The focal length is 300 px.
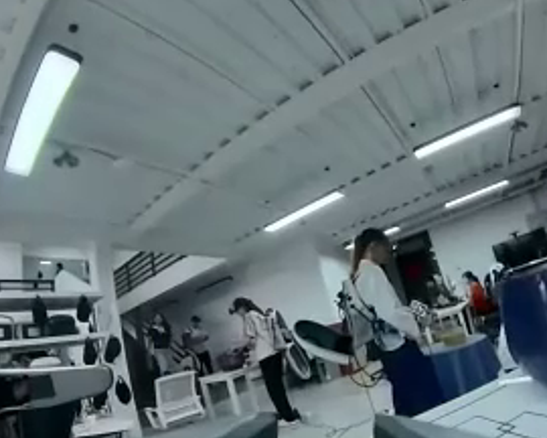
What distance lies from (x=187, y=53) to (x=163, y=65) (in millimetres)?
190

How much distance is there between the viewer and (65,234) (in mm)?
3409

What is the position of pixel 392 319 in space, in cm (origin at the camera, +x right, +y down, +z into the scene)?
(63.4, 53.4, 149.9)

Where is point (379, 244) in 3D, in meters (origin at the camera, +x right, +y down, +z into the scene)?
(0.658, 0.149, 1.818)

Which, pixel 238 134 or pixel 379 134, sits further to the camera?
pixel 379 134

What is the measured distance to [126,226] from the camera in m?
3.951

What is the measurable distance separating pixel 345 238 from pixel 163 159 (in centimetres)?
345.5

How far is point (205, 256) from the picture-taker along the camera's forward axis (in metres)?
4.663

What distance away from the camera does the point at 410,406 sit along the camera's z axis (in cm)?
139.2

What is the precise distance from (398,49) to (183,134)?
1895mm

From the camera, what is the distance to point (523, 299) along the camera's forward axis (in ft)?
1.273

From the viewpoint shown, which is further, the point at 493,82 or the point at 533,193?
the point at 533,193

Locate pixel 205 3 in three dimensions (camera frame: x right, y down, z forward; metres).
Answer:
(-0.425, -1.281, 1.681)

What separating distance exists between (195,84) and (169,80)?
0.642 ft

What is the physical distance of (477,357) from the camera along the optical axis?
4.500 feet

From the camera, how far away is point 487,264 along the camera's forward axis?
4390 millimetres

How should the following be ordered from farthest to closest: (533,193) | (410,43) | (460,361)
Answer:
1. (533,193)
2. (410,43)
3. (460,361)

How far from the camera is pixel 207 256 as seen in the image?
466.4cm

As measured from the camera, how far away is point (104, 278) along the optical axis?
3464 mm

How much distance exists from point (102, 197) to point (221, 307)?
2.479m

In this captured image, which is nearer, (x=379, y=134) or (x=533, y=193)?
(x=379, y=134)

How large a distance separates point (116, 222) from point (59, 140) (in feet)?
5.518

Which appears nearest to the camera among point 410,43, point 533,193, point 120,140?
point 410,43
